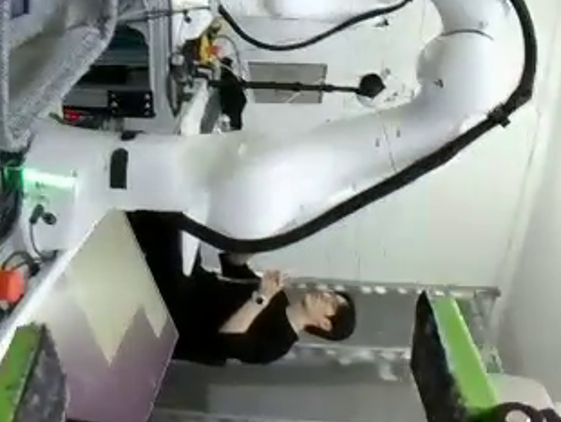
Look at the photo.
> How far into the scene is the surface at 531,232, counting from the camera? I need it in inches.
Estimated at 156.6 inches.
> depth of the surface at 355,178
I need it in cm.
Approximately 85.3 centimeters.
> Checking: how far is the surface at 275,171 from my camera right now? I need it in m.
Around 0.855 meters.
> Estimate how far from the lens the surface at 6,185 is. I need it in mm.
Estimated at 821 millimeters.
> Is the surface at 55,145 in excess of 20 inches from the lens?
yes
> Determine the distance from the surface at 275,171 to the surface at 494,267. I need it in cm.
Straight line: 383.3 centimeters.
